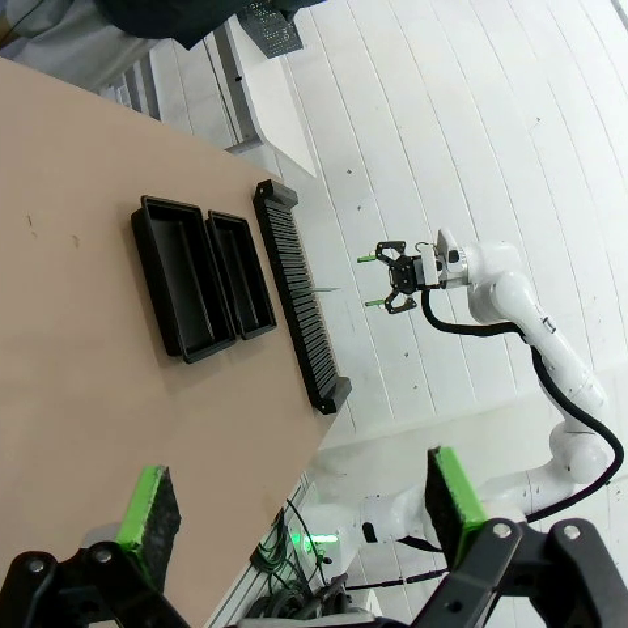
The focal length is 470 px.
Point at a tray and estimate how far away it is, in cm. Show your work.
Position in the image: (172, 236)
Opposite edges: (161, 200), (204, 358)
Span in pixels = sqrt((204 - 161)^2 + (358 - 200)^2) = 164 px
Actual span: about 18.7 cm
Depth = focal length * actual span / span in pixels = 470 * 18.7 / 164 = 53.6 cm
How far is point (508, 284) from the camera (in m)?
0.845
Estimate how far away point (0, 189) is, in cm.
31.5
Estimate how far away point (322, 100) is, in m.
2.063
